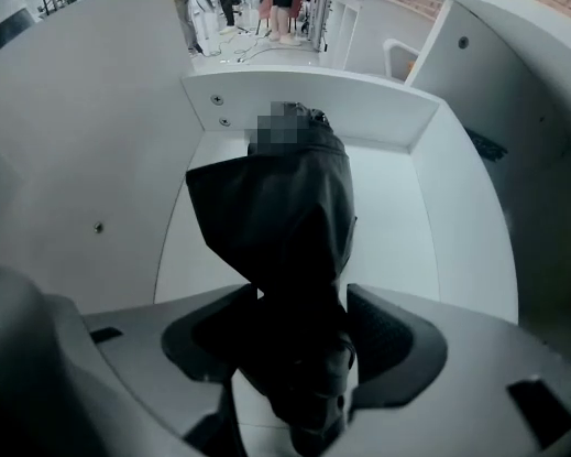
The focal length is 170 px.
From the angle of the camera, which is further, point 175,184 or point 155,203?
point 175,184

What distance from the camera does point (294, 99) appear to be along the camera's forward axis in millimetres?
130

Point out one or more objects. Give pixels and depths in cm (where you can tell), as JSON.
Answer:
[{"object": "open white drawer", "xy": [426, 224], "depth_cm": 14.3}, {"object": "black folded umbrella", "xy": [277, 213]}]

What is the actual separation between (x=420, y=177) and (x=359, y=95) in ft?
0.389

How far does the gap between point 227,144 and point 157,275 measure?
0.159 m

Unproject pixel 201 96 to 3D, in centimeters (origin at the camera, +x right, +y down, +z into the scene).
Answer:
(-9.1, -13.5, 13.2)

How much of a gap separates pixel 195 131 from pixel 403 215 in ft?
0.837

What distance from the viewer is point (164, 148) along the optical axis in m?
0.131

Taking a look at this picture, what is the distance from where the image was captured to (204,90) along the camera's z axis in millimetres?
126

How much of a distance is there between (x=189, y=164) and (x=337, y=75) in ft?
0.598

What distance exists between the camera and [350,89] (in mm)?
113

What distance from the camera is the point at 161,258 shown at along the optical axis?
0.489 ft

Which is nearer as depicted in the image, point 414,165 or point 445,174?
point 445,174

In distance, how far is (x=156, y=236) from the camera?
0.142 m

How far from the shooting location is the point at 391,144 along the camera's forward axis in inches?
6.43

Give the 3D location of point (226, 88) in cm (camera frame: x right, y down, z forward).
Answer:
(-6.1, -13.3, 12.4)

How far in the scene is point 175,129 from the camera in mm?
139
